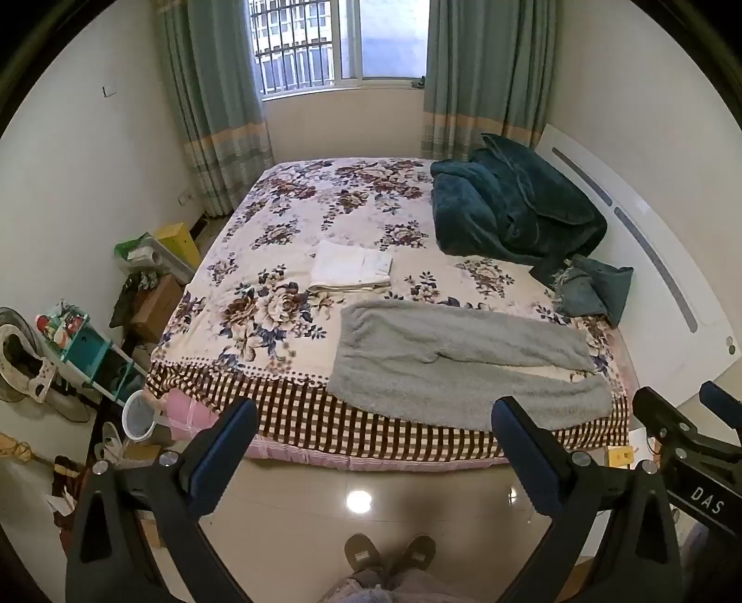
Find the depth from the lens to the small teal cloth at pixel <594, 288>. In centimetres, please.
89.3

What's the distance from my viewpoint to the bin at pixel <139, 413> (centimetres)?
99.1

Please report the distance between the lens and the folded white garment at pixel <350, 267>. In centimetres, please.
99.3

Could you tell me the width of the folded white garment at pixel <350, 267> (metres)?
0.274

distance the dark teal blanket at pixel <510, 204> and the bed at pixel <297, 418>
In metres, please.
1.062

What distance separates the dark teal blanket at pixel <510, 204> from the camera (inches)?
38.6

